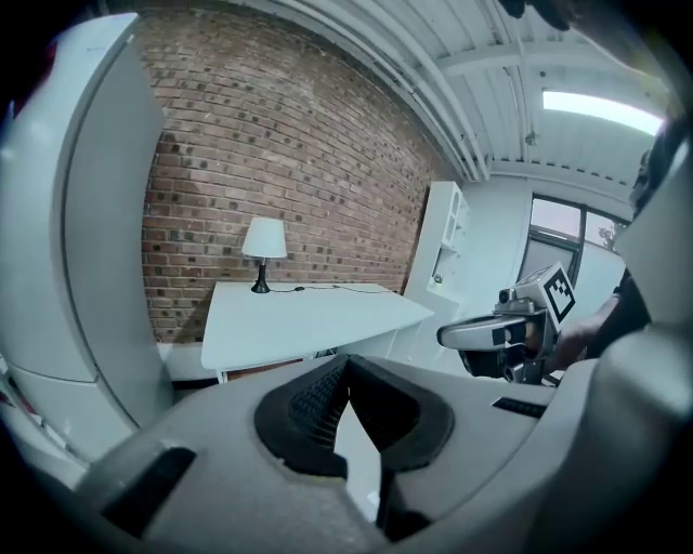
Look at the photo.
pixel x=298, y=242 range from camera = 99.5 centimeters
distance from camera to pixel x=478, y=227 = 214.6 centimeters
additional distance pixel x=380, y=202 beyond pixel x=276, y=194 = 49.3 centimeters
